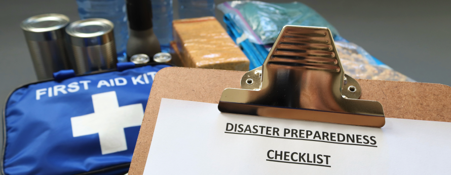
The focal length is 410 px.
* **longest extent of the silver can lid seen at <45, 23>:** 7.2 centimeters
* **the white cross symbol z-depth:** 47.7 centimeters
* **the metal clip seen at <303, 83> actual length:** 11.5 centimeters
* **the white cross symbol width estimate:** 8.5 centimeters
